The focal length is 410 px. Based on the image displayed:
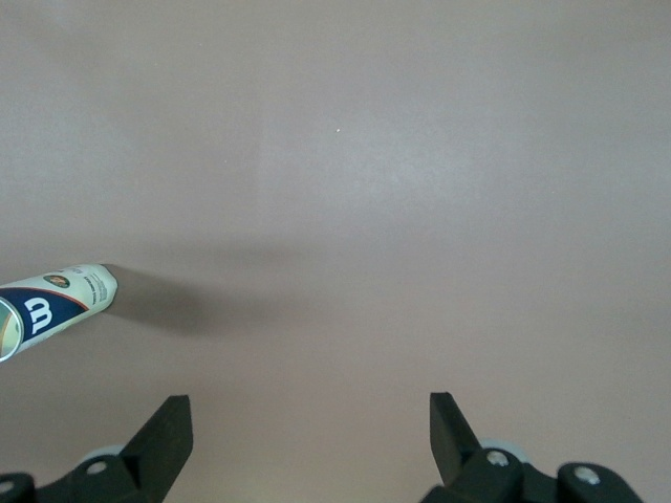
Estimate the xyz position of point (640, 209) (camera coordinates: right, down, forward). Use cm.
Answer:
(46.5, -6.8, 61.8)

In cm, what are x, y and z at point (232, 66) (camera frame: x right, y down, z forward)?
(-15.0, -26.5, 57.1)

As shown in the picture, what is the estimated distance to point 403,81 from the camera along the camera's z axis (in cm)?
58.2

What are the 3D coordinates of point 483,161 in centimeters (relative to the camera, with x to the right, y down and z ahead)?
(21.7, -13.6, 60.1)

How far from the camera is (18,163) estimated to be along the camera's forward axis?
57.6 cm

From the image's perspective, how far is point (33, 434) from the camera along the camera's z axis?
2.048 feet

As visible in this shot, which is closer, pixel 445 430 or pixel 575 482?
pixel 575 482

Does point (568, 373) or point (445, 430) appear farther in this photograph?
point (568, 373)

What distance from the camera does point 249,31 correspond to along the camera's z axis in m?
0.566

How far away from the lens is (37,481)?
0.633 meters

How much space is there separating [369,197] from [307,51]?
0.224m

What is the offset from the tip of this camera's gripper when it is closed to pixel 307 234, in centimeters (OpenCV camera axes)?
(-3.4, -8.8, 44.0)

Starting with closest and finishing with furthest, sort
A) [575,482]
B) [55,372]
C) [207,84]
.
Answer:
[575,482], [207,84], [55,372]

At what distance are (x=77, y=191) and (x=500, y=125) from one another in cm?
62.7

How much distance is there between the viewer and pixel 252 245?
0.602 metres

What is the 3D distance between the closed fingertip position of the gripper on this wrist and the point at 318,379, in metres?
0.487

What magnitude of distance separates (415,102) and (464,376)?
427mm

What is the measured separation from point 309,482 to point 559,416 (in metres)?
0.419

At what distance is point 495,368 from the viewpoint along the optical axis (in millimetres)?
640

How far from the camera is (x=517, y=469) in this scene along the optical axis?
0.327 ft

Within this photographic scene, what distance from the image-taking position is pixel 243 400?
0.630 m

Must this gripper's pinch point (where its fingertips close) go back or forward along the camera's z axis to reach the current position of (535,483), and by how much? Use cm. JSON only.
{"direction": "back", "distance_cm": 6.3}

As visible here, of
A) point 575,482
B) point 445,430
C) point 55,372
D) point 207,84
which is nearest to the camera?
point 575,482

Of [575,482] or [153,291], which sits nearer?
[575,482]

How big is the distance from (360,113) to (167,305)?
40.3 centimetres

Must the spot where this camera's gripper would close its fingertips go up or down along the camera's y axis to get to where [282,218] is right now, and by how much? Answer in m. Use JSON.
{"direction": "up", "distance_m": 0.111}

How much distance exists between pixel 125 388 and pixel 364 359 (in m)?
0.371
